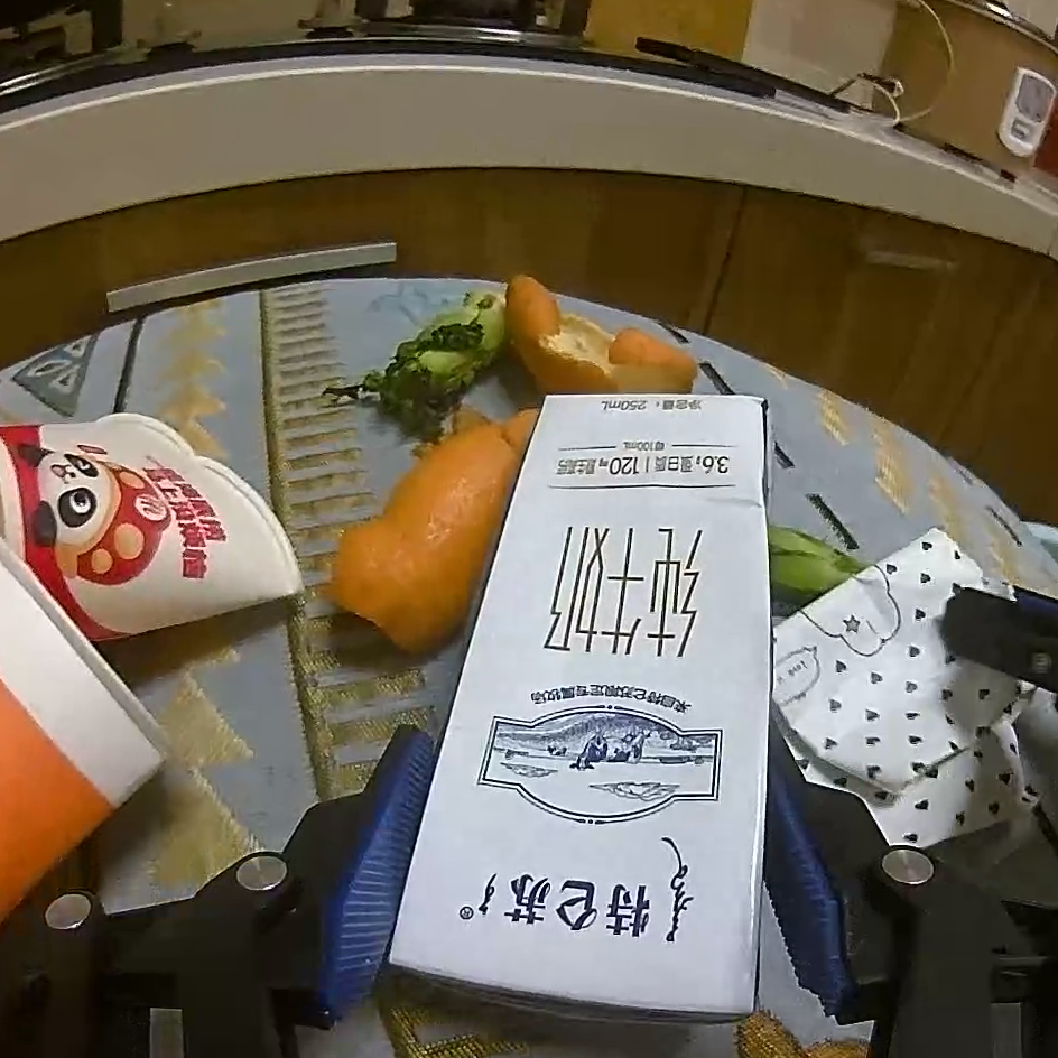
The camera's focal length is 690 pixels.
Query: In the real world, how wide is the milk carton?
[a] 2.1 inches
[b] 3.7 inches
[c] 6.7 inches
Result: a
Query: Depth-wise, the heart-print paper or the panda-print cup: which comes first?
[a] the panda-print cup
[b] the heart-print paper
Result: a
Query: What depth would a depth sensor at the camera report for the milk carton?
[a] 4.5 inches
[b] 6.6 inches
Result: a
